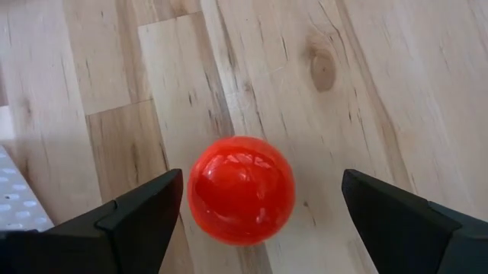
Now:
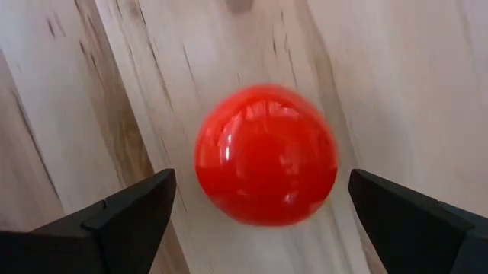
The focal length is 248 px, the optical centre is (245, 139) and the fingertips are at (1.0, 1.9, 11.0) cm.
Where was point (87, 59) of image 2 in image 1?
[212, 121]
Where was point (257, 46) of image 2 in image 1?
[336, 114]
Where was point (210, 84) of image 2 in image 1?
[300, 142]
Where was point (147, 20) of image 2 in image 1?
[256, 96]
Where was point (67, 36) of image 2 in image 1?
[200, 106]
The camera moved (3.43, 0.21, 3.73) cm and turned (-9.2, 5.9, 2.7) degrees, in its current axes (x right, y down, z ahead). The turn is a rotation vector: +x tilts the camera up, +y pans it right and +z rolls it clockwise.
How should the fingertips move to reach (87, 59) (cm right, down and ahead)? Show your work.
Match in image 1: (212, 121)
Lens distortion: small
Corrected for the turn = (212, 121) rotated by (9.2, -5.9, -2.7) degrees = (183, 82)
Parallax in x = 183 - 87 = 96 px
Pixels from centre = 183 - 245 = -62 px
Depth = (focal length * move right - pixels from centre * move ahead) / parallax = (248 * 3.43 - (-62) * 3.73) / 96 = (850.64 - (-231.26)) / 96 = 1081.9 / 96 = 11.3 cm
Right of the camera: about -7.4 cm
Down from the camera: about -3.6 cm
From the fingertips = (right, down, depth) - fingertips = (-7.4, -3.6, 11.3) - (1.0, 1.9, 11.0) = (-8.4, -5.5, 0.3) cm
Between the fingers? no
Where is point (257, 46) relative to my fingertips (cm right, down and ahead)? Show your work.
Match in image 1: (336, 114)
Lens distortion: small
Corrected for the turn = (336, 114) rotated by (9.2, -5.9, -2.7) degrees = (308, 70)
Parallax in x = 308 - 257 = 51 px
Pixels from centre = 308 - 245 = 63 px
Depth = (focal length * move right - pixels from centre * move ahead) / parallax = (248 * 3.43 - 63 * 3.73) / 51 = (850.64 - 234.99) / 51 = 615.65 / 51 = 12.1 cm
Right of the camera = (x - centre x) * depth / focal length = (257 - 245) * 12.1 / 248 = 0.6 cm
Down from the camera = (y - centre y) * depth / focal length = (46 - 139) * 12.1 / 248 = -4.5 cm
From the fingertips = (right, down, depth) - fingertips = (0.6, -4.5, 12.1) - (1.0, 1.9, 11.0) = (-0.4, -6.4, 1.1) cm
Between the fingers? no
